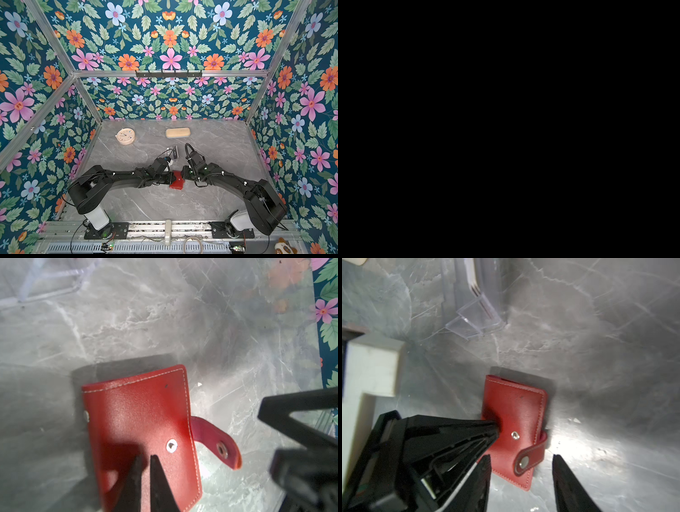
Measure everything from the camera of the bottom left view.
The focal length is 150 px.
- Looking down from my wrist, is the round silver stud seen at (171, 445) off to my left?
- Nope.
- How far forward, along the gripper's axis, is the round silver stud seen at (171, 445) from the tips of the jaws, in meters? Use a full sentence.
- Only counting the approach direction, the round silver stud seen at (171, 445) is forward of the fingertip plane by 0.014 m.
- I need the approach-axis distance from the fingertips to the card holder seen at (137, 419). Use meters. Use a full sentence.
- The card holder seen at (137, 419) lies ahead of the gripper tips, along the gripper axis, by 0.013 m.
